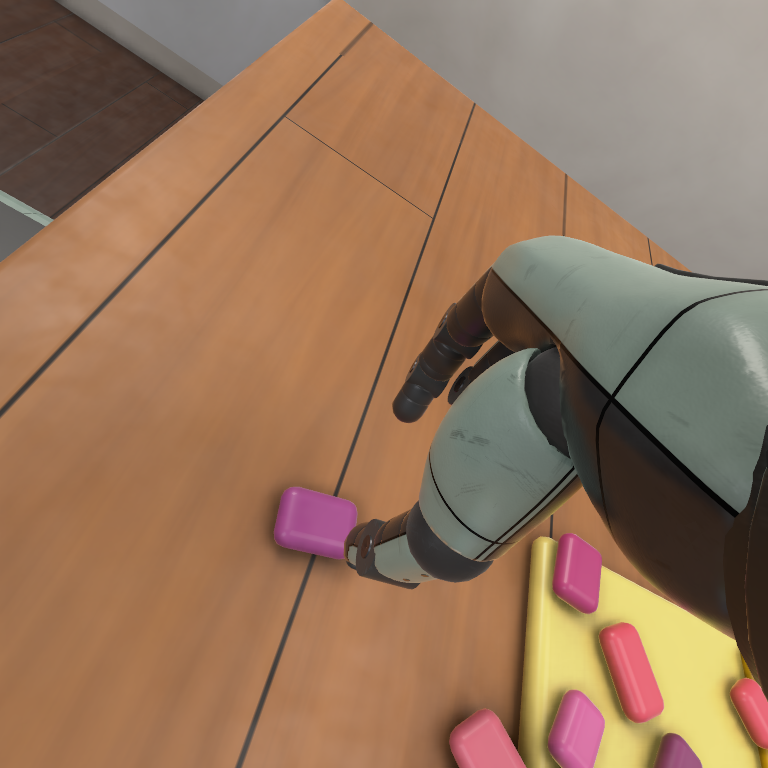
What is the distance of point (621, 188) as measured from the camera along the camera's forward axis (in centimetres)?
131.3

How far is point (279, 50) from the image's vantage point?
1.432 ft

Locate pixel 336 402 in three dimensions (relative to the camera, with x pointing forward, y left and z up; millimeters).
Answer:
(287, 28, -11)

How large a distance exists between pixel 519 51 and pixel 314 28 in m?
0.87

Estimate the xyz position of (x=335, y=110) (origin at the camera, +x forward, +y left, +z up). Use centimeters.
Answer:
(43.5, 4.4, 24.7)

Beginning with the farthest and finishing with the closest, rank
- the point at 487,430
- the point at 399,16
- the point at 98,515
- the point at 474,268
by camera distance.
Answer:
1. the point at 399,16
2. the point at 474,268
3. the point at 98,515
4. the point at 487,430

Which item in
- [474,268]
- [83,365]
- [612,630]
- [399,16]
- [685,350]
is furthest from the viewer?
[399,16]

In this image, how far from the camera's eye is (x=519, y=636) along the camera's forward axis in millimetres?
272

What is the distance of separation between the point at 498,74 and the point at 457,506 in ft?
4.49

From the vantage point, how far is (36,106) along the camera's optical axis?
1151 millimetres

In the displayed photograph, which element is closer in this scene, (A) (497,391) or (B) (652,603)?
(A) (497,391)

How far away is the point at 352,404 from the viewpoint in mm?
292

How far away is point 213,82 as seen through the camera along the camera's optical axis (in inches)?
55.15

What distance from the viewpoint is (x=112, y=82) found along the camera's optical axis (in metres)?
1.30

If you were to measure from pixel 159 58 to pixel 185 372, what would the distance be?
1570mm

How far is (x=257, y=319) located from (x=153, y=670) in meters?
0.18

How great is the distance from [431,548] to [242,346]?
0.20 meters

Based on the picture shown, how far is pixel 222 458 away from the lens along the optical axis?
0.24 m

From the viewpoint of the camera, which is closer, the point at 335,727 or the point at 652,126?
the point at 335,727

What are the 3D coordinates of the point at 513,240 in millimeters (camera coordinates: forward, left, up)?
(481, -129, 143)

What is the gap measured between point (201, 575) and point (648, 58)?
1.38 meters

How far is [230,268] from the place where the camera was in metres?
0.29

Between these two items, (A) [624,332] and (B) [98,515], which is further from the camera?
(B) [98,515]
